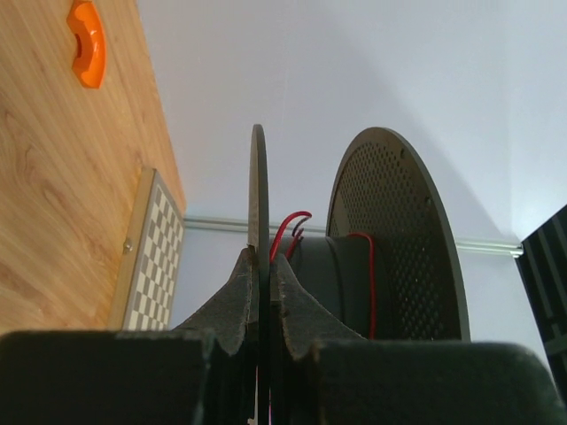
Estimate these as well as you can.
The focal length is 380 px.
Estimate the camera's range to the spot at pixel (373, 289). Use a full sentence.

The distance between the lens and the spot at pixel (373, 289) is 19.0 centimetres.

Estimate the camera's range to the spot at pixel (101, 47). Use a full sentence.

The distance between the lens and the spot at pixel (101, 47) is 42.5 centimetres.

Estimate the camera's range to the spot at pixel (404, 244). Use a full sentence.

The distance between the lens and the spot at pixel (404, 244) is 16.6 centimetres.

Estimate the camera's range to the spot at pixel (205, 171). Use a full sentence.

The distance between the lens and the spot at pixel (205, 171) is 89.7 centimetres.

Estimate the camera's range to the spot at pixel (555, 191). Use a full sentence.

The distance between the lens and the spot at pixel (555, 191) is 90.3 centimetres.

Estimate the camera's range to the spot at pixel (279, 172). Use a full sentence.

The distance between the lens and the spot at pixel (279, 172) is 88.8 centimetres.

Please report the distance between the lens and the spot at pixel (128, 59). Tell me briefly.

The spot at pixel (128, 59) sits 54.8 centimetres from the camera.

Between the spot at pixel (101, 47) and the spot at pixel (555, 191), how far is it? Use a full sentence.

The distance separating the spot at pixel (555, 191) and the spot at pixel (101, 47) is roughly 97.4 centimetres.

